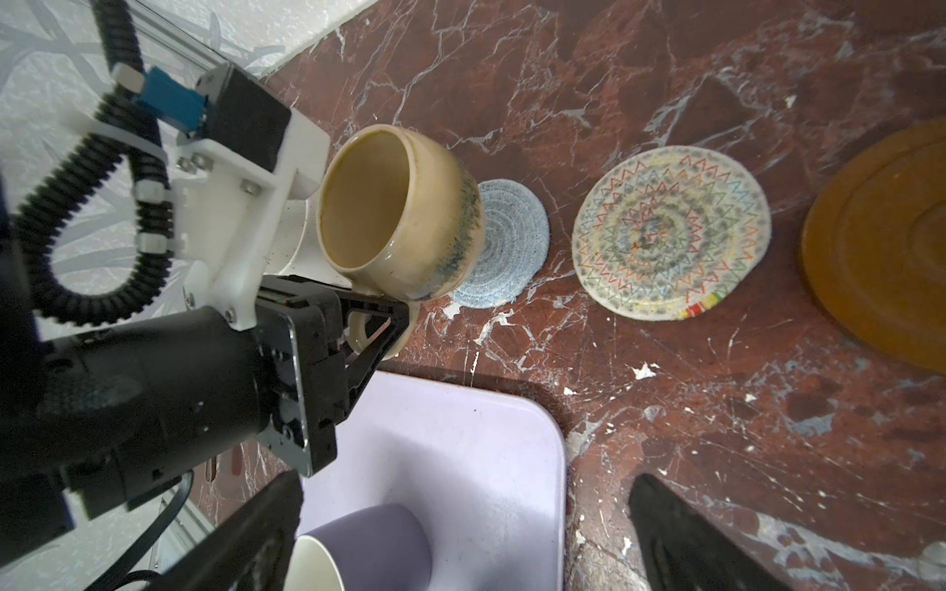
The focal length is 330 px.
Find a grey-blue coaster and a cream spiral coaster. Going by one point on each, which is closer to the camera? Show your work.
Grey-blue coaster: pixel (512, 255), depth ≈ 26.9 cm
Cream spiral coaster: pixel (671, 232), depth ≈ 20.8 cm
Comparison: 20.8 < 26.9
Closer to the camera: cream spiral coaster
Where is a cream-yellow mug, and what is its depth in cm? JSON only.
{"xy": [405, 220], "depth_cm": 17.3}
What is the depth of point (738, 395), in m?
0.18
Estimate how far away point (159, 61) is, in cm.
58.4
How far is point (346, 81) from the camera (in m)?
0.45
